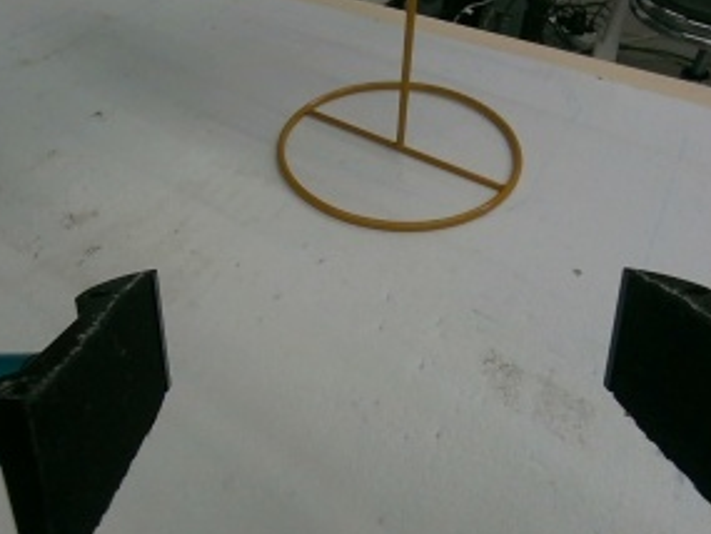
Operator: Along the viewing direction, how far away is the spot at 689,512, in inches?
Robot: 8.1 in
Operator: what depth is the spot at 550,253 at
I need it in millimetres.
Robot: 298 mm
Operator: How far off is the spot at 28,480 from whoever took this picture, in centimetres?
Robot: 6.0 cm
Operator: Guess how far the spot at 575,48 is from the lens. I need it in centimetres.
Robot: 176.9 cm
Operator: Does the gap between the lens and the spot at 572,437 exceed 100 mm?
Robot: yep
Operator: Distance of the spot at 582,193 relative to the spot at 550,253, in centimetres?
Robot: 5.9 cm
